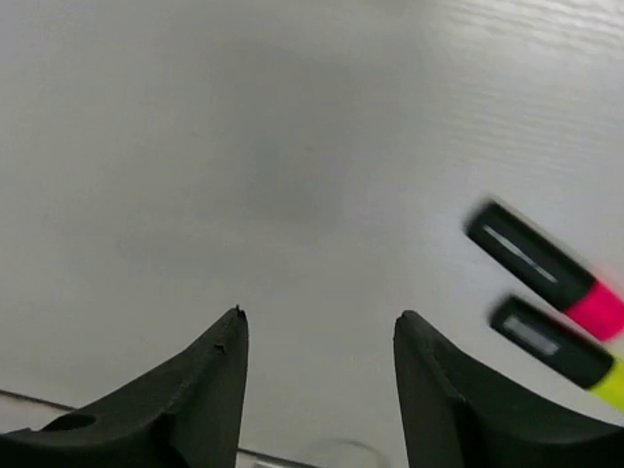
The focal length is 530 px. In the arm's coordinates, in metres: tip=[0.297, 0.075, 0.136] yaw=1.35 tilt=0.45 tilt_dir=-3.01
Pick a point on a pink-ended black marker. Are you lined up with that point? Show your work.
Pink-ended black marker: at (514, 243)
Going straight down, the gripper lands at: (369, 166)
Offset right in the picture ≈ 0.079 m
Offset up in the picture ≈ -0.036 m
Picture right, in the arm's axes = (cos(yaw), sin(yaw)) = (cos(1.35), sin(1.35)) = (0.219, 0.976)
Picture up, in the arm's axes = (-sin(yaw), cos(yaw)) = (-0.976, 0.219)
Move = offset right * picture right + offset up * picture up = 0.079 * (0.219, 0.976) + (-0.036) * (-0.976, 0.219) = (0.052, 0.069) m
New position = tip + move = (0.297, 0.075) + (0.052, 0.069) = (0.349, 0.144) m
Length of the move = sqrt(0.052^2 + 0.069^2) = 0.086 m
Lined up (within 0.02 m)? 0.086 >= 0.02, so no
